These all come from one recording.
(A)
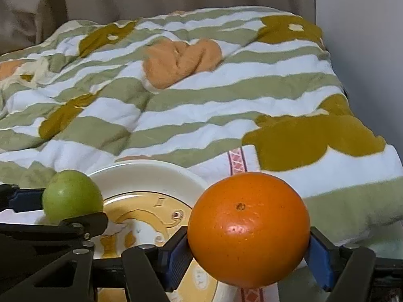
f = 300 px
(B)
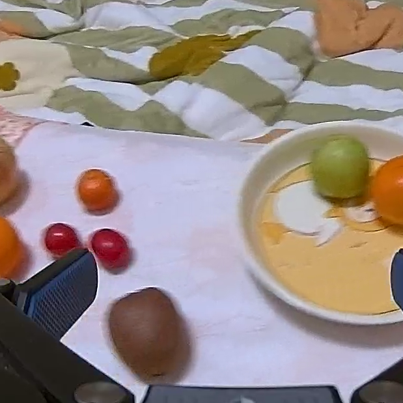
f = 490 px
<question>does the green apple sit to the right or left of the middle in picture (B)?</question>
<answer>Right.</answer>
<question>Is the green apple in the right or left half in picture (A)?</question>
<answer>Left.</answer>
